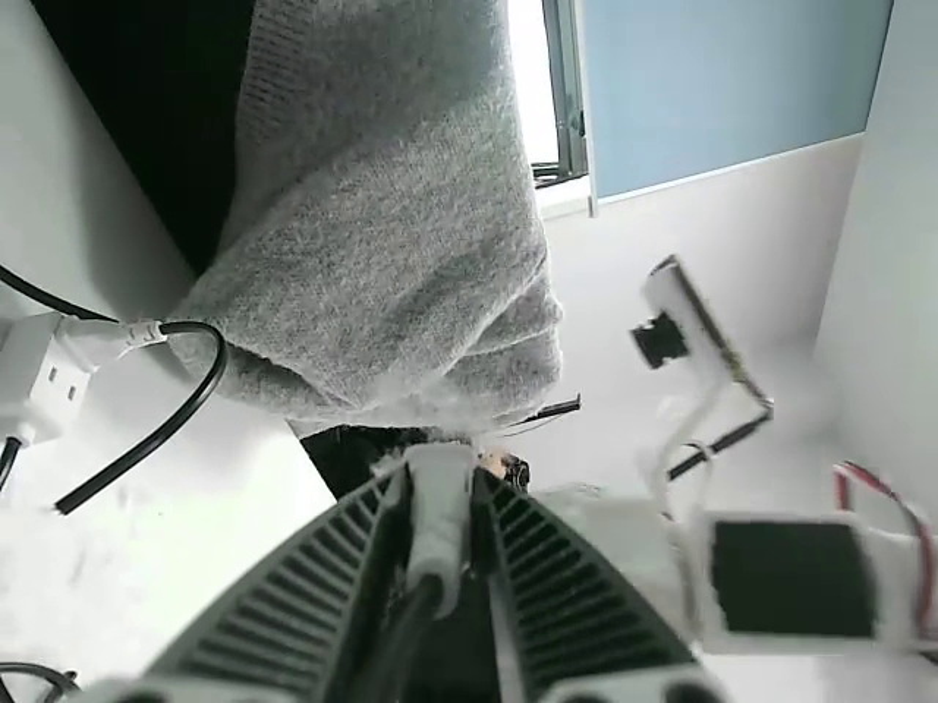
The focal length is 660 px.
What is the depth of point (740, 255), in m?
2.753
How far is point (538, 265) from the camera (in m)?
0.430
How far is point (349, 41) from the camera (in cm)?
36.9
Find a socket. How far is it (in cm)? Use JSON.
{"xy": [37, 378], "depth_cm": 26.8}
